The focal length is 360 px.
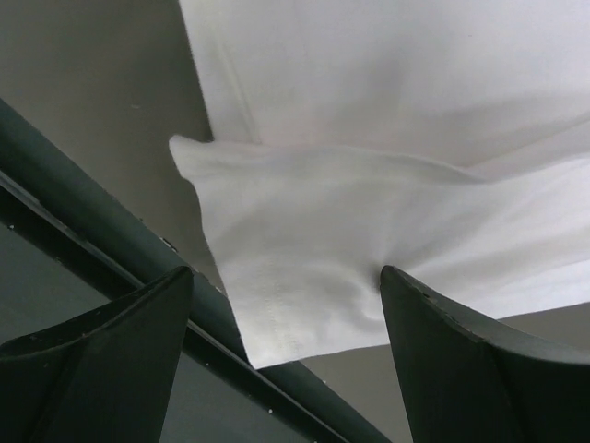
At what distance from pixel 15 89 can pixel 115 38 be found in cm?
3.8

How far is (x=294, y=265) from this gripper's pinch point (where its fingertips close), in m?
0.006

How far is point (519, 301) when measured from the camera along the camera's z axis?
0.576ft

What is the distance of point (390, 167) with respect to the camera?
0.435 feet

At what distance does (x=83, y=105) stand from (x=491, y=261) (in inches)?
6.75

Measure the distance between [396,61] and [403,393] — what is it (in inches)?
4.32

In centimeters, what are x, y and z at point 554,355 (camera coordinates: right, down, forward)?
(4.7, 2.4, 6.4)

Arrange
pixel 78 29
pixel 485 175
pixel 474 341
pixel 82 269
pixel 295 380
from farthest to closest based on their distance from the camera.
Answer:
pixel 295 380
pixel 82 269
pixel 485 175
pixel 78 29
pixel 474 341

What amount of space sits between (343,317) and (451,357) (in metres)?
0.08

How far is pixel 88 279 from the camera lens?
158mm

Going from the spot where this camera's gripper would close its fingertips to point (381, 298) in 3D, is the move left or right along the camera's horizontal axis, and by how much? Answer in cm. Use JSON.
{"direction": "right", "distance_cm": 4.0}

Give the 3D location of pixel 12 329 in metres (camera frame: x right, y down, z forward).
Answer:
(-0.132, 0.049, 0.167)

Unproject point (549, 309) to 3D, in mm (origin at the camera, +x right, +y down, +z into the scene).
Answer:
(133, 44, 187)

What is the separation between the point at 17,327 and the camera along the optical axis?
0.546 feet

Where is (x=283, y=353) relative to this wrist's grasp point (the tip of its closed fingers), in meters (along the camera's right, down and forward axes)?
(-0.002, 0.042, 0.025)

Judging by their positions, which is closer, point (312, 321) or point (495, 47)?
point (495, 47)

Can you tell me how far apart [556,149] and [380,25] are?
0.272ft

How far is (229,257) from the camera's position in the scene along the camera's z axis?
149mm

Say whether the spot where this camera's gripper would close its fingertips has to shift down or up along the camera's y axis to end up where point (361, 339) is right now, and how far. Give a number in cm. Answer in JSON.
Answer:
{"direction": "down", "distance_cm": 3.6}

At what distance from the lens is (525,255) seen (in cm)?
15.7

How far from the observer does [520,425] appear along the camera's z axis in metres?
0.06

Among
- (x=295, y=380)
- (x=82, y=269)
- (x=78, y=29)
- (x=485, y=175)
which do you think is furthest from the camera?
(x=295, y=380)

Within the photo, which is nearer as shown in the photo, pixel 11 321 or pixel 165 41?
pixel 165 41

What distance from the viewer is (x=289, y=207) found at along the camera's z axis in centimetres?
14.0

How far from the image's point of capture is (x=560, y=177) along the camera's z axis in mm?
136

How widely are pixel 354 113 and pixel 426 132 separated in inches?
1.08

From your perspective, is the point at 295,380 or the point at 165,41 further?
the point at 295,380
